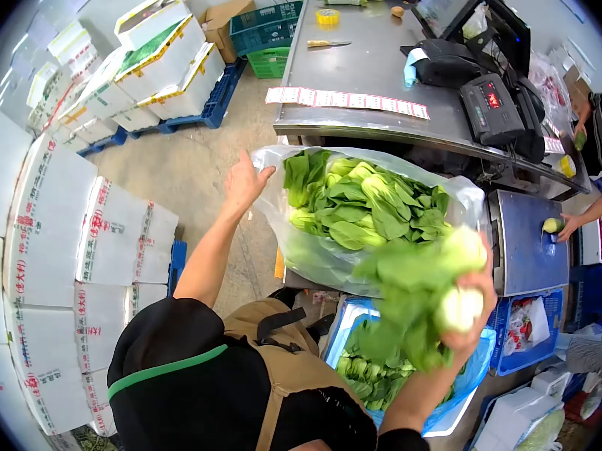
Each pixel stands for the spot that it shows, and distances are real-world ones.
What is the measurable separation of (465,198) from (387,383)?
2.356 ft

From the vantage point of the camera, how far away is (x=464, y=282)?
0.635 ft

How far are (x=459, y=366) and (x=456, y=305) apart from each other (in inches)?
6.15

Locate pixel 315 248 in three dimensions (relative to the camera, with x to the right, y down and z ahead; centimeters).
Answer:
(3.1, 4.9, 49.9)

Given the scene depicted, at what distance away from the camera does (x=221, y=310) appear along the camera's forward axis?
4.568ft

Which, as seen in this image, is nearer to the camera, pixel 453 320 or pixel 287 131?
pixel 453 320

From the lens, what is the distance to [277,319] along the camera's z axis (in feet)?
1.581

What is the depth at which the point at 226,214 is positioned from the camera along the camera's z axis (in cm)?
38.2

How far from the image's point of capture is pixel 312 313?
1.267m

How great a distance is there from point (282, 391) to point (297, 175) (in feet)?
1.486

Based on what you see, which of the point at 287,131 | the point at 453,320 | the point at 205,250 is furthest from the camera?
the point at 287,131

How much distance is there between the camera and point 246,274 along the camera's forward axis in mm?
1393

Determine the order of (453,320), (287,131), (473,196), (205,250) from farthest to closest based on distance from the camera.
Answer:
1. (287,131)
2. (205,250)
3. (473,196)
4. (453,320)

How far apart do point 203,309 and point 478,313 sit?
1.127 ft

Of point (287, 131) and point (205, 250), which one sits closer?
point (205, 250)

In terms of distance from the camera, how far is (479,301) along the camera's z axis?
0.610ft

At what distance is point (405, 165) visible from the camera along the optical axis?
56.9 centimetres

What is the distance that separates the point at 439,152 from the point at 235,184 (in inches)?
47.61

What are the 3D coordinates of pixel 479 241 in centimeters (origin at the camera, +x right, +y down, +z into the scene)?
(19.5, 1.7, 19.7)

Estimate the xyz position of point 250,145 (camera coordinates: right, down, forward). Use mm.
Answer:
(-364, -584, 1590)

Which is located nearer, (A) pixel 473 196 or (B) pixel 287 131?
(A) pixel 473 196

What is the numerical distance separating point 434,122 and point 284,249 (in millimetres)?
595

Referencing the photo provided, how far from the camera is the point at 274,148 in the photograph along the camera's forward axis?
0.491 metres
